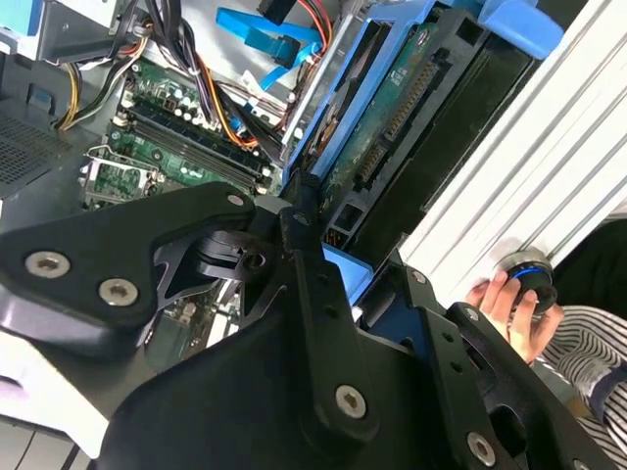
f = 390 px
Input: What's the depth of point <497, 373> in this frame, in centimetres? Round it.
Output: Somewhere near 11 cm.
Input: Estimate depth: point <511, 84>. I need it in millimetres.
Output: Point <511, 84> sits about 107 mm away.
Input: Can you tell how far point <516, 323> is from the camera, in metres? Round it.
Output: It's roughly 0.45 m from the lens.
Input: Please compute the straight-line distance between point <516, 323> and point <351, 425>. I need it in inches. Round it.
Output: Around 18 in.
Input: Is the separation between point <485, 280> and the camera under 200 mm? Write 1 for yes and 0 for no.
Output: 0
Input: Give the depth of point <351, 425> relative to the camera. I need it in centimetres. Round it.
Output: 6 cm.
